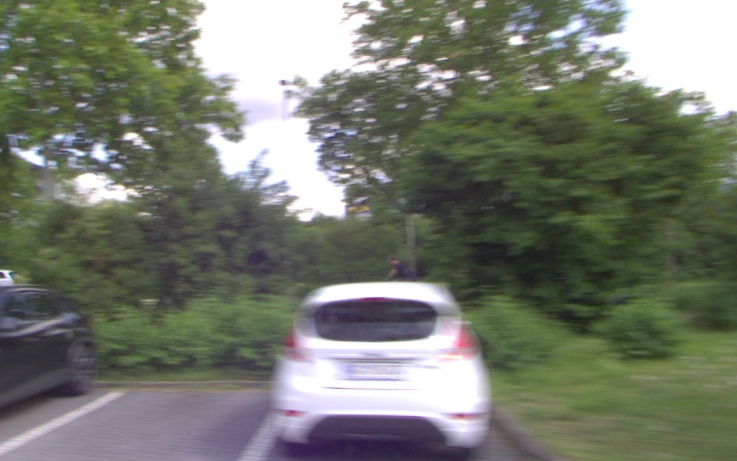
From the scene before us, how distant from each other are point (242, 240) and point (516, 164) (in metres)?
5.90

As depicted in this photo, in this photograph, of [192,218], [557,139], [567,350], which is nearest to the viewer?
[567,350]

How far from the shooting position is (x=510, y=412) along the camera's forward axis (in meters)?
6.89

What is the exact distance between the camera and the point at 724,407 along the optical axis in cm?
603

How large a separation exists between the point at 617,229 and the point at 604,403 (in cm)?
699

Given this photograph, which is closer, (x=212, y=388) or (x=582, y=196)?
(x=212, y=388)

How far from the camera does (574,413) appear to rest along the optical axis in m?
6.48

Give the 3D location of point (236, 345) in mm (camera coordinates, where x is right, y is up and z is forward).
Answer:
(-2081, -1731, 9854)

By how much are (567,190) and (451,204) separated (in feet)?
9.14

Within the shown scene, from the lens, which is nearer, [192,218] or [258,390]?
[258,390]

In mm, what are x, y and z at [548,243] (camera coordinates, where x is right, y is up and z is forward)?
(3407, -269, 13096)

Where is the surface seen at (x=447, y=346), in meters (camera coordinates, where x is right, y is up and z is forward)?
(0.59, -0.85, 4.98)

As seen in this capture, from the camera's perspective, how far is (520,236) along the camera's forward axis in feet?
41.8

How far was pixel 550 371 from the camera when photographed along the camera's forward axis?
361 inches

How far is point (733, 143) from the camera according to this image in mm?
38271

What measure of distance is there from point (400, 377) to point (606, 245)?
8932 mm

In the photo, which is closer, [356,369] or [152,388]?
[356,369]

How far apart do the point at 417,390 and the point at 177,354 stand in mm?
5456

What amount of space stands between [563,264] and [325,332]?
980 centimetres

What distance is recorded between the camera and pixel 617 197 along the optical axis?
1384 cm

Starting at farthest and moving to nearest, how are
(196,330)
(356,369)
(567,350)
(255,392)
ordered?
(567,350), (196,330), (255,392), (356,369)

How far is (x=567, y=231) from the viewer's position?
512 inches

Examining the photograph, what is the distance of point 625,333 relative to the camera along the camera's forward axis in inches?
391
